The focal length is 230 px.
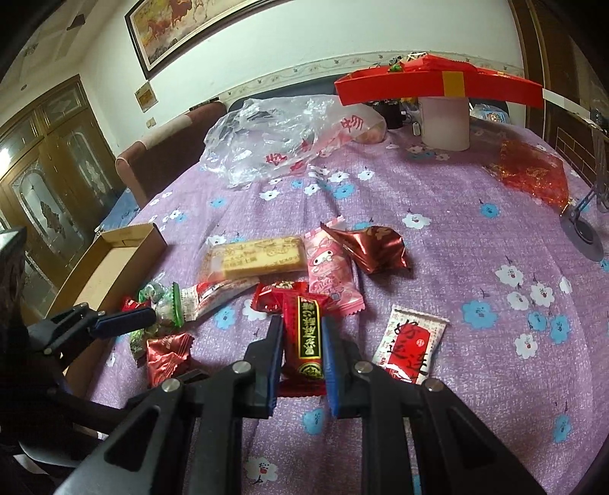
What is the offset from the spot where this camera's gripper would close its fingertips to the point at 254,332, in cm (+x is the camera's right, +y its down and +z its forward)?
(-3.5, 1.5, 3.5)

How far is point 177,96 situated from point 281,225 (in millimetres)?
2293

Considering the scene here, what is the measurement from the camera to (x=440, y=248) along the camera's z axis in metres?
0.167

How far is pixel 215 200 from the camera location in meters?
0.337

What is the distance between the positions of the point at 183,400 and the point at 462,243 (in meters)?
0.213

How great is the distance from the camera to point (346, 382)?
7.3cm

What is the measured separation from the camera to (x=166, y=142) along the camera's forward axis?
1160mm

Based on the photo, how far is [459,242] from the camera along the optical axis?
165 mm

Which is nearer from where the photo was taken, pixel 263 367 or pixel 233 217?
pixel 263 367

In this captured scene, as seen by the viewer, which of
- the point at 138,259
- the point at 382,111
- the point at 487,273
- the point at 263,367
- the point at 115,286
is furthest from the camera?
the point at 382,111

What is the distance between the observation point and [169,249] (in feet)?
0.929

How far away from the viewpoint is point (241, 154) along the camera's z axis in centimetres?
32.3

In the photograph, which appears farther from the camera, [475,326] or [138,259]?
[138,259]

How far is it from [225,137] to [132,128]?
2874 mm

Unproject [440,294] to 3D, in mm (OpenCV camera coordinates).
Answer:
(97, 23, 141)

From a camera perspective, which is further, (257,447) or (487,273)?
(487,273)

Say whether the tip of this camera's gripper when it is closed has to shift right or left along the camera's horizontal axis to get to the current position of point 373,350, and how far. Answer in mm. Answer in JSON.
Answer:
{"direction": "right", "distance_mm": 44}

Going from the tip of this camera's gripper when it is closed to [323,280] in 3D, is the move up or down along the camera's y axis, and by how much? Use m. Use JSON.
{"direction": "up", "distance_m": 0.025}

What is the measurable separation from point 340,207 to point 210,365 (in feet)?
0.630

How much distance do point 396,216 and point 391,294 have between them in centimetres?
9.1

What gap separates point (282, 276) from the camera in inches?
7.51

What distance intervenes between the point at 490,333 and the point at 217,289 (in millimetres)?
207

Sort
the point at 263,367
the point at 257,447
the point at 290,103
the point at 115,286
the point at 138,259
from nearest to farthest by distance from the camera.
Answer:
the point at 263,367 → the point at 257,447 → the point at 115,286 → the point at 138,259 → the point at 290,103

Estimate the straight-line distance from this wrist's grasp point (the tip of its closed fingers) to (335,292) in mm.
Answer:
32

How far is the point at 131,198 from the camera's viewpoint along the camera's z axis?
190.1 cm

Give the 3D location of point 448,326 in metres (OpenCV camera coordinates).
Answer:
(0.095, 0.042, 0.125)

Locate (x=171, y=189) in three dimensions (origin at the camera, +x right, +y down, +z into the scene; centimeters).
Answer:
(-29.3, -16.3, 45.4)
